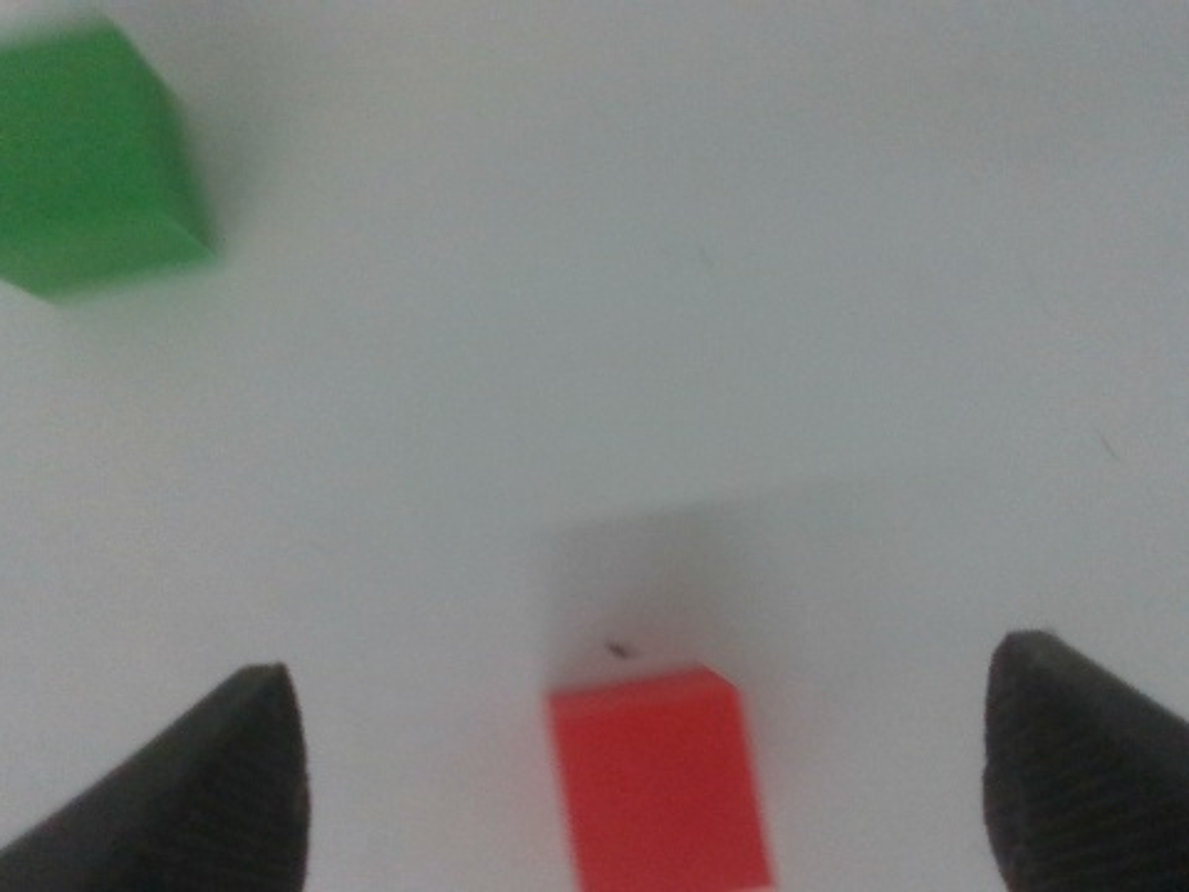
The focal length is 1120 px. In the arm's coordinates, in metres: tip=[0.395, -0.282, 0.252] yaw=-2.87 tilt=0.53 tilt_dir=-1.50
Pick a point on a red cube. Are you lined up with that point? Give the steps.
Red cube: at (662, 781)
Spot straight below the gripper: (571, 647)
Gap right in the picture ≈ 0.018 m
Gap up in the picture ≈ -0.030 m
Picture right, in the arm's axes = (cos(yaw), sin(yaw)) = (cos(-2.87), sin(-2.87)) = (-0.963, -0.268)
Picture up, in the arm's axes = (-sin(yaw), cos(yaw)) = (0.268, -0.963)
Move = gap right · picture right + gap up · picture up = 0.018 · (-0.963, -0.268) + (-0.030) · (0.268, -0.963) = (-0.025, 0.024) m
New position = tip + move = (0.395, -0.282) + (-0.025, 0.024) = (0.370, -0.258) m
Length of the move = √((-0.025)² + 0.024²) = 0.035 m
Lined up (within 0.02 m)? 0.035 ≥ 0.02, so no
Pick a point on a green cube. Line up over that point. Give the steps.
Green cube: at (63, 159)
Spot straight below the gripper: (571, 647)
Gap right in the picture ≈ -0.124 m
Gap up in the picture ≈ 0.127 m
Picture right, in the arm's axes = (cos(yaw), sin(yaw)) = (cos(-2.87), sin(-2.87)) = (-0.963, -0.268)
Picture up, in the arm's axes = (-sin(yaw), cos(yaw)) = (0.268, -0.963)
Move = gap right · picture right + gap up · picture up = -0.124 · (-0.963, -0.268) + 0.127 · (0.268, -0.963) = (0.153, -0.089) m
New position = tip + move = (0.395, -0.282) + (0.153, -0.089) = (0.548, -0.371) m
Length of the move = √(0.153² + (-0.089)²) = 0.177 m
Lined up before the move (within 0.02 m)? 0.177 ≥ 0.02, so no
